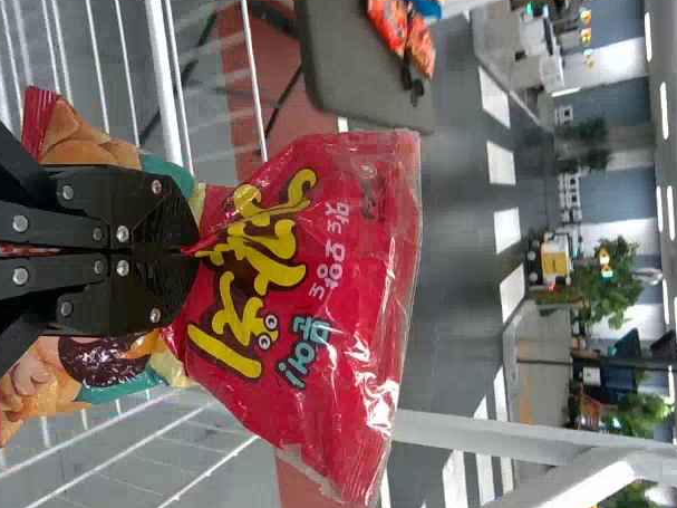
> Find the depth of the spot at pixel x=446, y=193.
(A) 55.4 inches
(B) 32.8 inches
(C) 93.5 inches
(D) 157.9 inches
(D) 157.9 inches
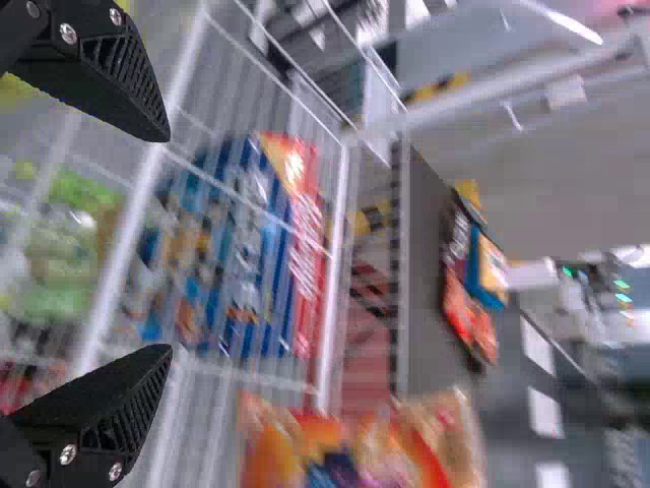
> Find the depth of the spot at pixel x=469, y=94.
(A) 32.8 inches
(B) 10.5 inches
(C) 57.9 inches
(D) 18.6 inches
(D) 18.6 inches
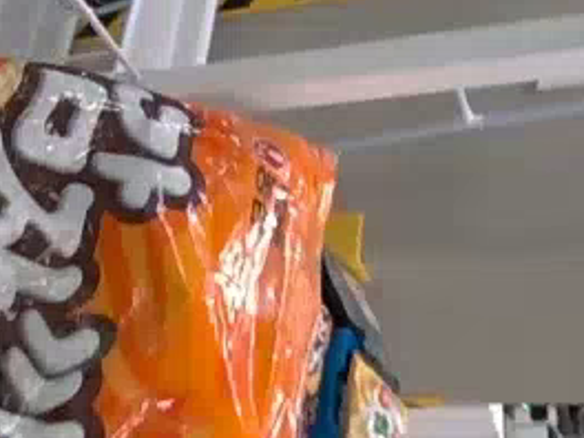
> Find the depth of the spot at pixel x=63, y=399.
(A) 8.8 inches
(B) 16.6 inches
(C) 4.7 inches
(A) 8.8 inches
